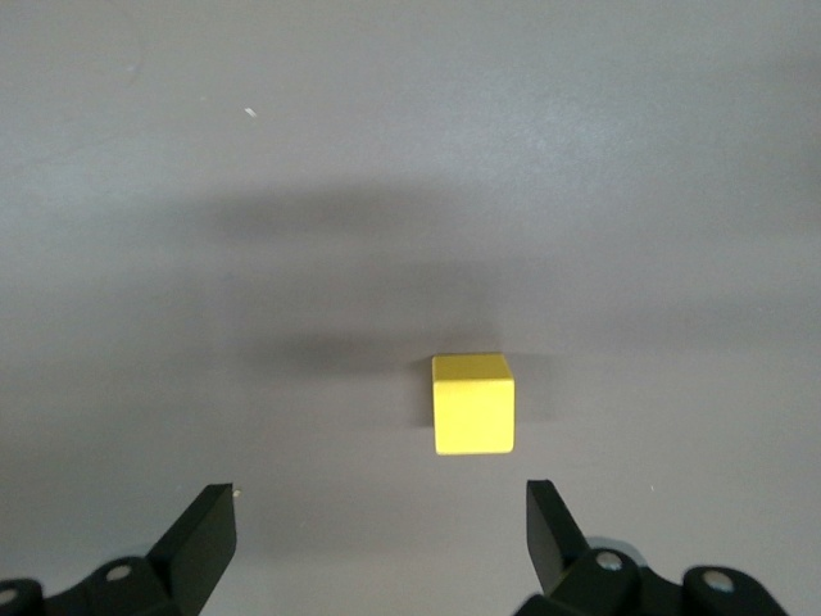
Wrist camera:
If we only count the gripper's forward direction, how far is the yellow block @ (475, 401) from the fingertips (cm)? A rough figure will do.
14cm.
How far left or right should I steer the arm to line up with the yellow block @ (475, 401) (cm)? A rough figure will do.
Right by 5cm.
